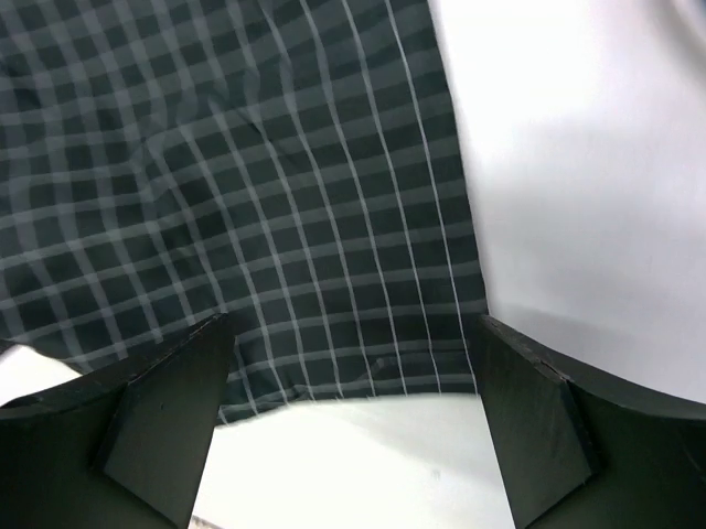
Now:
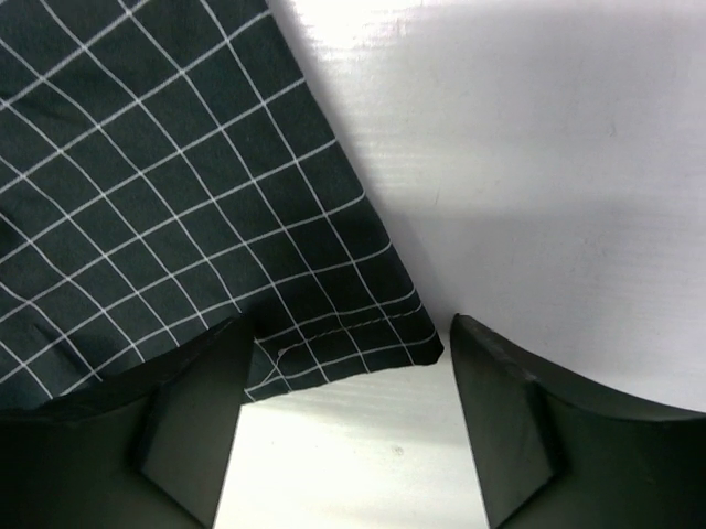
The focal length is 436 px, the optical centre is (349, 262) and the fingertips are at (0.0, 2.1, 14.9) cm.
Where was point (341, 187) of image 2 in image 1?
[465, 250]
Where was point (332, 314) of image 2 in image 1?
[426, 340]
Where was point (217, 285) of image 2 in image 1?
[346, 299]
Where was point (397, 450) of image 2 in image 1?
[435, 474]
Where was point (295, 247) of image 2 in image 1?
[417, 285]
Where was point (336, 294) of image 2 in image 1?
[434, 325]
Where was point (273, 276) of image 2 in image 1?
[391, 302]
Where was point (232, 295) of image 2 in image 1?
[356, 309]
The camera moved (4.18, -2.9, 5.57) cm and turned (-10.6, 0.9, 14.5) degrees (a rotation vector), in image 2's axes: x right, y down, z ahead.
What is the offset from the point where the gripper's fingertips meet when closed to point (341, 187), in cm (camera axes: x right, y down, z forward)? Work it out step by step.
Same point in image 1: (465, 250)
Lens distortion: small
With the camera's turn undone = (465, 250) rotated by (10.6, -0.9, -14.5) degrees = (444, 140)
Disparity in x = 444 - 341 = 103 px
Pixels from centre = 444 - 349 = 95 px
Depth = (focal length * move right - pixels from centre * move ahead) / disparity = (436 * 4.18 - 95 * 5.57) / 103 = (1822.48 - 529.15) / 103 = 1293.33 / 103 = 12.6 cm
Right of the camera = (x - centre x) * depth / focal length = (341 - 349) * 12.6 / 436 = -0.2 cm
Down from the camera = (y - centre y) * depth / focal length = (187 - 262) * 12.6 / 436 = -2.2 cm
Offset = (right, down, depth) - fingertips = (-0.2, -2.2, 12.6) - (0.0, 2.1, 14.9) = (-0.2, -4.3, -2.3) cm
Between the fingers? no
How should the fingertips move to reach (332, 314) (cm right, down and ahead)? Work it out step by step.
Same point in image 1: (426, 340)
Lens distortion: small
With the camera's turn undone = (426, 340) rotated by (10.6, -0.9, -14.5) degrees = (425, 239)
Disparity in x = 425 - 332 = 93 px
Pixels from centre = 425 - 349 = 76 px
Depth = (focal length * move right - pixels from centre * move ahead) / disparity = (436 * 4.18 - 76 * 5.57) / 93 = (1822.48 - 423.32) / 93 = 1399.16 / 93 = 15.0 cm
Right of the camera = (x - centre x) * depth / focal length = (332 - 349) * 15.0 / 436 = -0.6 cm
Down from the camera = (y - centre y) * depth / focal length = (314 - 262) * 15.0 / 436 = 1.8 cm
Offset = (right, down, depth) - fingertips = (-0.6, 1.8, 15.0) - (0.0, 2.1, 14.9) = (-0.6, -0.3, 0.1) cm
Between the fingers? yes
